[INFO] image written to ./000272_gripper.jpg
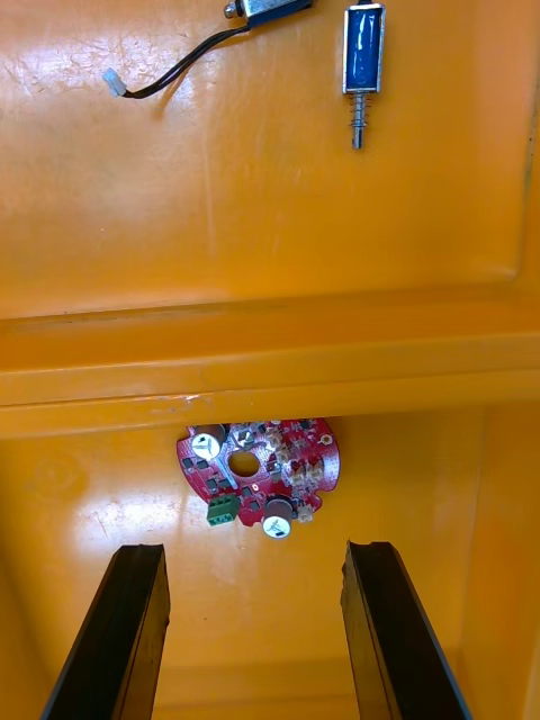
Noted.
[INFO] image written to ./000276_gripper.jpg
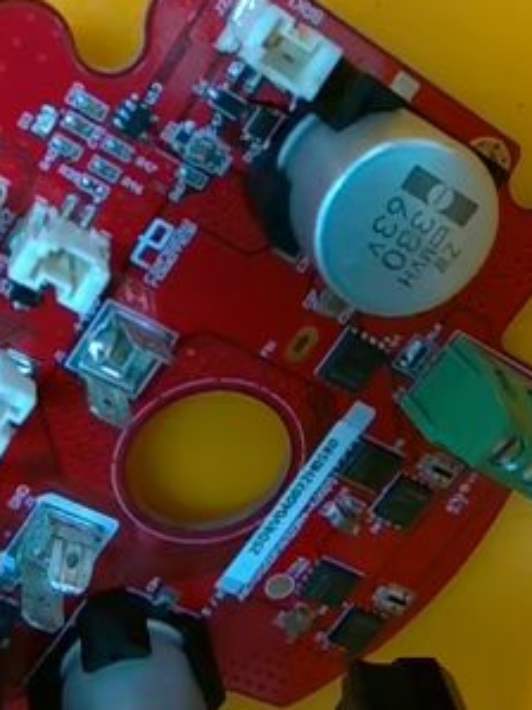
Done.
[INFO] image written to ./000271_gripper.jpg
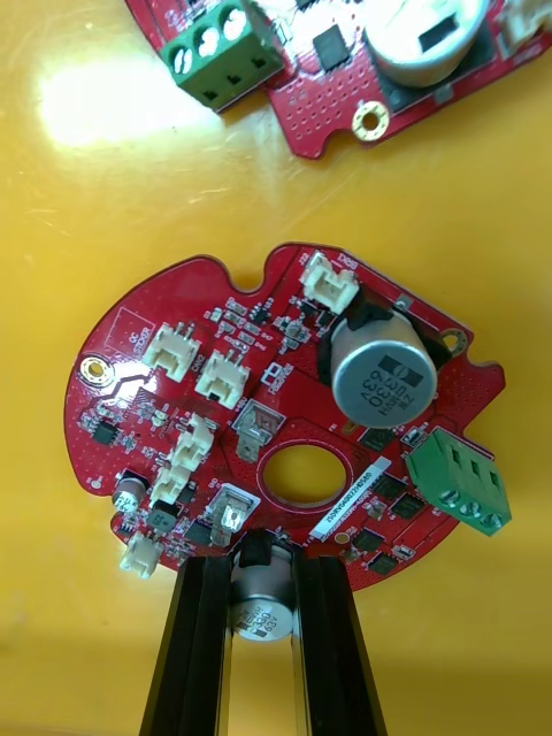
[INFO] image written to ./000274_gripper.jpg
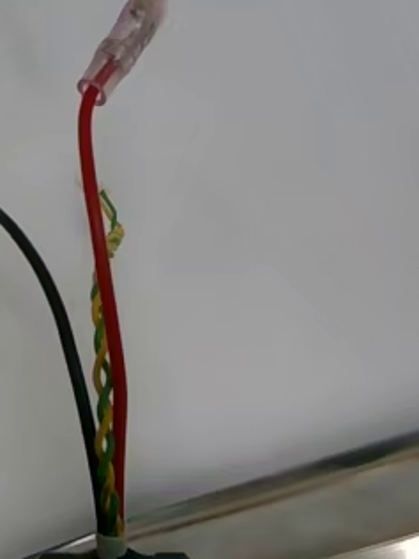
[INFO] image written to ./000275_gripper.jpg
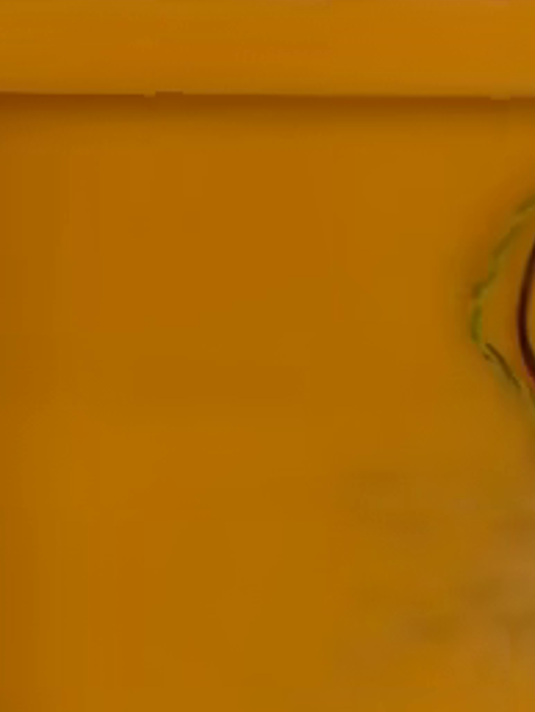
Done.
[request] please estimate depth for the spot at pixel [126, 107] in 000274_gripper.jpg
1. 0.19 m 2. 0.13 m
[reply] 1
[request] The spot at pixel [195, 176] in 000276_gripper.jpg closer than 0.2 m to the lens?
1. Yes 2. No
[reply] 1
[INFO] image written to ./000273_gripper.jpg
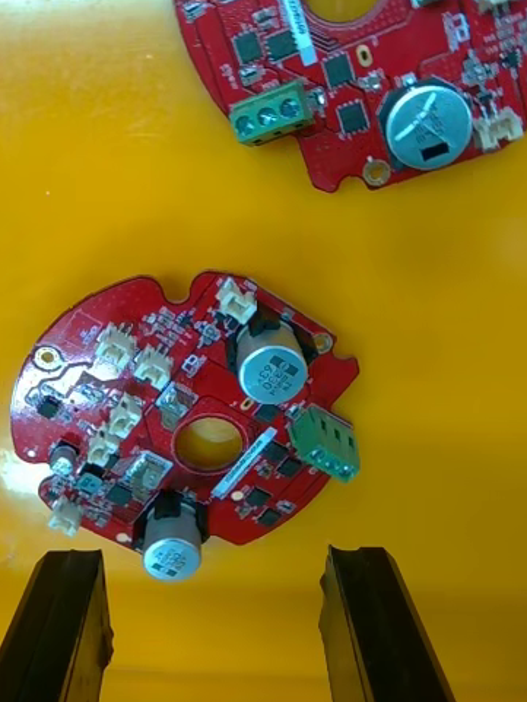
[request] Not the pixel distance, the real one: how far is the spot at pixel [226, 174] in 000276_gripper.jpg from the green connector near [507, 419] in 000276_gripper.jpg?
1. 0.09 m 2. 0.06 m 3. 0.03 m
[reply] 3
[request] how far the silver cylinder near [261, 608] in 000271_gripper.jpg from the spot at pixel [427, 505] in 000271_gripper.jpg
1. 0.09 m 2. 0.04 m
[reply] 2
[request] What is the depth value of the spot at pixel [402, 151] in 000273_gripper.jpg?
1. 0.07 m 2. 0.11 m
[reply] 2
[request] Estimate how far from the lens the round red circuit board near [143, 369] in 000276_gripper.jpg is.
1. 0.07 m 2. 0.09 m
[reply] 2
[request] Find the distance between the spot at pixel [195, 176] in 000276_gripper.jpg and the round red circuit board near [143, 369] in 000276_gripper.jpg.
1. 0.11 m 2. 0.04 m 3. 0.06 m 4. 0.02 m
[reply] 4
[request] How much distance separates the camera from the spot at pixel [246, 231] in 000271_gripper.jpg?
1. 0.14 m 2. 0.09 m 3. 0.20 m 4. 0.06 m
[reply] 2
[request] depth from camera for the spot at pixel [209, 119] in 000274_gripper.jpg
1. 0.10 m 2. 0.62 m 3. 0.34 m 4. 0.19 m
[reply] 4
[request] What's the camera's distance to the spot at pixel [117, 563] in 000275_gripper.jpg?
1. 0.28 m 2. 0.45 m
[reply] 1
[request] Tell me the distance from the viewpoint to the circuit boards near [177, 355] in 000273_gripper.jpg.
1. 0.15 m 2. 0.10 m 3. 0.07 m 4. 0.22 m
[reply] 1
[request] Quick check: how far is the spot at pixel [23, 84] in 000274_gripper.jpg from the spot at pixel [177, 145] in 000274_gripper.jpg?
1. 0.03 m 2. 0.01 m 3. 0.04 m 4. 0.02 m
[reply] 3
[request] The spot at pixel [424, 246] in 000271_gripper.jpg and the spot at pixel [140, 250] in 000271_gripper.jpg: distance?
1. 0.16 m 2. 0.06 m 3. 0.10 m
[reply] 2
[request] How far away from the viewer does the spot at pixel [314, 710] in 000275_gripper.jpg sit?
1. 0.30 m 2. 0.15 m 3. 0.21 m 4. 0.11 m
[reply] 1
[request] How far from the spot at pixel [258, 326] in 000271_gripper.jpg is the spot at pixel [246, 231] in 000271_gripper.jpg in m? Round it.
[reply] 0.02 m
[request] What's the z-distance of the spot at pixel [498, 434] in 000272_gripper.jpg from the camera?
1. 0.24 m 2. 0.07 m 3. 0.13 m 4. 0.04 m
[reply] 1
